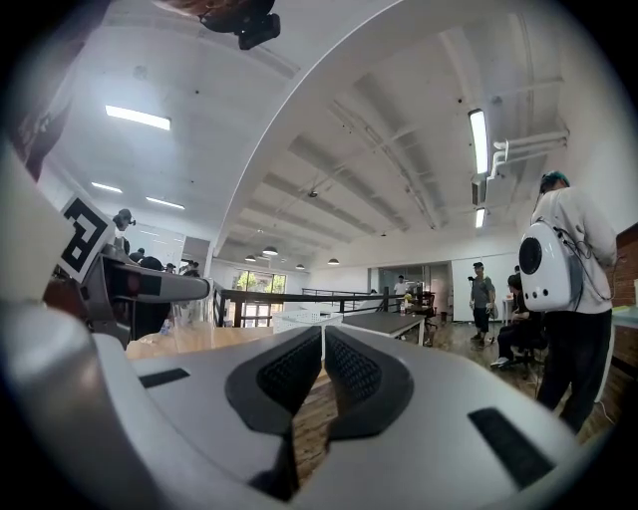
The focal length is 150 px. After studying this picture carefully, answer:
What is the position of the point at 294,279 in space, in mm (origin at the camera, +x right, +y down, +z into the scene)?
(-1521, 1432, 7850)

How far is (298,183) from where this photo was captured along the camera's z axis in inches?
152.06

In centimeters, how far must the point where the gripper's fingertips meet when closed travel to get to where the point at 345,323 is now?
169.2

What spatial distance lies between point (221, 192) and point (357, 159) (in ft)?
13.468

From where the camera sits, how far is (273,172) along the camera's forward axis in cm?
344.8

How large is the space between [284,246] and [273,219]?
2163 mm

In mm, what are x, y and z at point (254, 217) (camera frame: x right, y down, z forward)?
(-2760, -1412, 5676)

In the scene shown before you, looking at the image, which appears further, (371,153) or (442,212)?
(442,212)

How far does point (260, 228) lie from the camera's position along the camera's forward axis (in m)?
6.194

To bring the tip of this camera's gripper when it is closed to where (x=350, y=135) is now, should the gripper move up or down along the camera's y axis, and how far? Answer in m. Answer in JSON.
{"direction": "up", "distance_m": 2.117}

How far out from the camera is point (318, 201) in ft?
15.358

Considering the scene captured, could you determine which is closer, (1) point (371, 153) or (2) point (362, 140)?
(2) point (362, 140)

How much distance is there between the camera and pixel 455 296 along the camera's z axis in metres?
4.069

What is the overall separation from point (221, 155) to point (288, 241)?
547.6cm

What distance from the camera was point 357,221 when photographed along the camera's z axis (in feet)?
19.393

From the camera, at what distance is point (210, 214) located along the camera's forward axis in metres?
4.689

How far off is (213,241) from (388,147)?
19.339 feet

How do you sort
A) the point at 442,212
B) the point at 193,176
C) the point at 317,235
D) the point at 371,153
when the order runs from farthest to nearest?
the point at 317,235 → the point at 442,212 → the point at 193,176 → the point at 371,153

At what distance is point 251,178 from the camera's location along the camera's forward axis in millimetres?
1417

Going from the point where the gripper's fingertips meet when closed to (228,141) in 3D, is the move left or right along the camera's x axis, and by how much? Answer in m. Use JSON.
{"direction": "left", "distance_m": 1.906}

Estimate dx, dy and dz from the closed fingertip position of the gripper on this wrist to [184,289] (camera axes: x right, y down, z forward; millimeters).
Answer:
(-148, -12, 24)

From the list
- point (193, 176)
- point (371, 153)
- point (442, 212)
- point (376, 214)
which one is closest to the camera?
point (371, 153)

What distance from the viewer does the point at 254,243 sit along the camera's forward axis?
23.435 ft

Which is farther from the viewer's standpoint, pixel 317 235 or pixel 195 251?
pixel 317 235

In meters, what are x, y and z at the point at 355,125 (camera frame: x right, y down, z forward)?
(0.486, -1.932, 1.846)

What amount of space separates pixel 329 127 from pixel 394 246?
17.616ft

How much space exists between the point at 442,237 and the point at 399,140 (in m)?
4.360
